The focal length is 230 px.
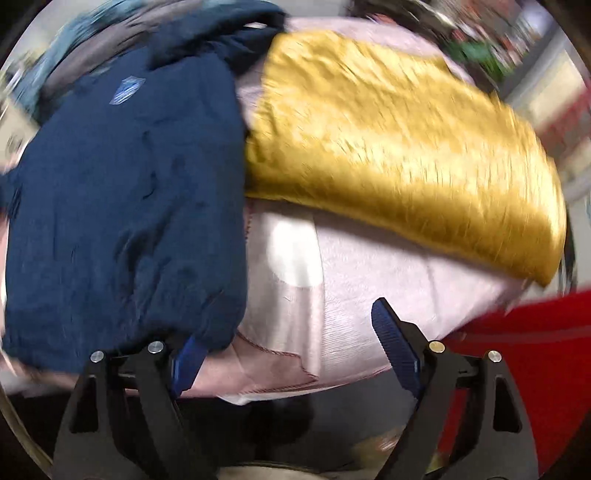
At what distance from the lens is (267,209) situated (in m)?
0.270

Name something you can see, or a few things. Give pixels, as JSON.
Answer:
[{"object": "mustard garment", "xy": [398, 155]}]

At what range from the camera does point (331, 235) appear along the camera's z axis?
0.889 feet

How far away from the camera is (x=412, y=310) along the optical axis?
0.837 ft

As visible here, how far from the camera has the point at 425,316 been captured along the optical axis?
255mm
